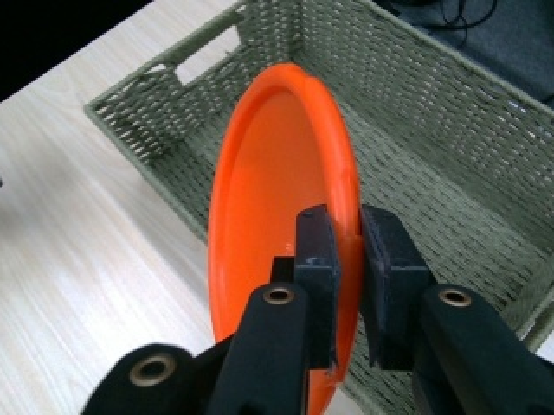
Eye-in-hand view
Estimate depth: the spot at <224, 268>. Measure in inches. No need to be exact. Leave out the unit. 10
Give me the range from the camera to the spot at <371, 33>. Measure in inches. No need to be exact. Leave out the unit. 15
Camera distance of the spot at <7, 163>, in inches? No need to be exact. Leave out the unit. 19
What distance is the spot at <165, 82> from the camera at, in inches? No need to be exact. Leave out the unit. 15
Looking at this photo, what's the depth of the spot at <461, 116>, in inches? No need to be exact. Leave out the unit. 14
camera to the spot at <404, 395> distance pls
Measure in inches. No need to be exact. Leave out the unit. 12
